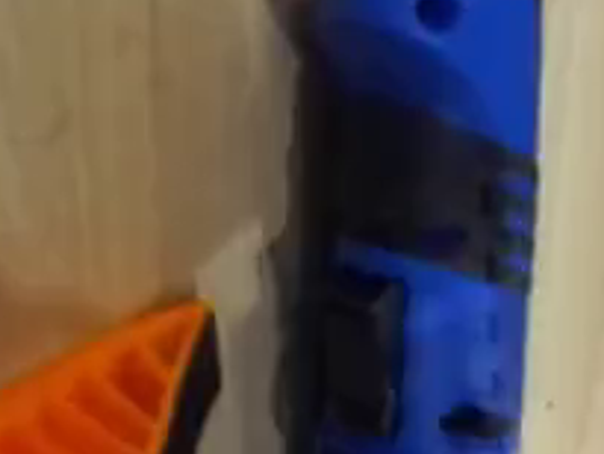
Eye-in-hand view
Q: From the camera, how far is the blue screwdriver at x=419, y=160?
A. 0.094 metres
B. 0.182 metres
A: B
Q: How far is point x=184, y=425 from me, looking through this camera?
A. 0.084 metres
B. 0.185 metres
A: B
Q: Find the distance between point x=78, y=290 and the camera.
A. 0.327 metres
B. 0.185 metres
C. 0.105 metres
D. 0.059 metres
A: B
